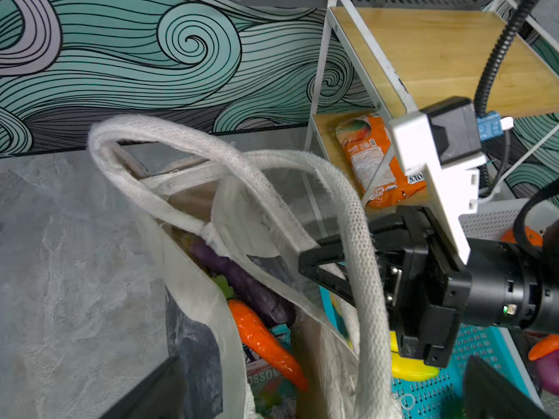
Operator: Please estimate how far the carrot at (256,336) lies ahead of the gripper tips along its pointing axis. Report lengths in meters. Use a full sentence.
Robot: The forward distance from the fingertips along the tool axis to the carrot at (256,336) is 0.209 meters.
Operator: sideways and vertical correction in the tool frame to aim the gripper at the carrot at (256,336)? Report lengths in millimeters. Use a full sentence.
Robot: The in-plane displacement from the gripper axis to the carrot at (256,336) amounts to 85 millimeters to the left and 233 millimeters down.
